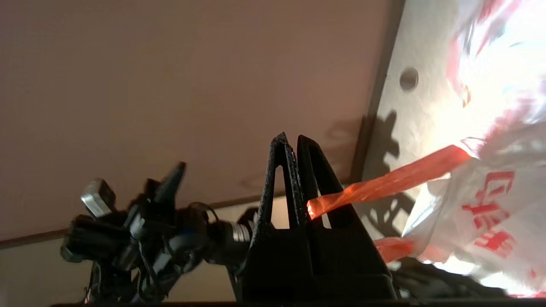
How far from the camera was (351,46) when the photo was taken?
0.73 m

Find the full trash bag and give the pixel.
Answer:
(481, 205)

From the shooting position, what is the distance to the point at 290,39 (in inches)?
25.69

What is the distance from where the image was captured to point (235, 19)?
585 millimetres

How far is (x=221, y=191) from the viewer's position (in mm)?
784

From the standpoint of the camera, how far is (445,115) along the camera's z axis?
653 millimetres

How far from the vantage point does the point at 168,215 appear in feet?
1.44

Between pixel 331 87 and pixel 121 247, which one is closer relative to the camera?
pixel 121 247

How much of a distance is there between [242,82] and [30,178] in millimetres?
517

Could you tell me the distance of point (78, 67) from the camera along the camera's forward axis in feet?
1.72

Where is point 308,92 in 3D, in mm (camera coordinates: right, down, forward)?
(93, -167, 741)

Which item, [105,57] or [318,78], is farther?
[318,78]

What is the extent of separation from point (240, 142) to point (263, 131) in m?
0.07

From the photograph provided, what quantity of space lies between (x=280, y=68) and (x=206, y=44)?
187 millimetres

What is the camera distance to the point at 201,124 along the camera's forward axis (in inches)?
26.33

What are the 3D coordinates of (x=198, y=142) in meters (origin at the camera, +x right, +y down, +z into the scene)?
(-0.188, -0.030, 0.688)

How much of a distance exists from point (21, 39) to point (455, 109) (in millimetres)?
878

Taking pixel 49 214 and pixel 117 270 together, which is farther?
pixel 49 214
